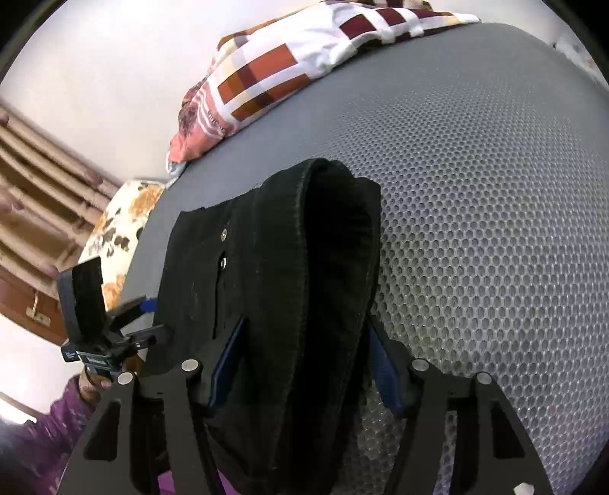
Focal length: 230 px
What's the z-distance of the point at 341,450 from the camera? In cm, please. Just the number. 9.3
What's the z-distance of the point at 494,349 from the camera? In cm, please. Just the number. 7.4
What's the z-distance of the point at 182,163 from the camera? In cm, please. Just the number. 63.8
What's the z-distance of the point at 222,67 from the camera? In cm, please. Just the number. 33.8
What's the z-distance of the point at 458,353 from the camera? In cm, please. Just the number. 8.5
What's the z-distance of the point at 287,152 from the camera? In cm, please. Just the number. 26.5
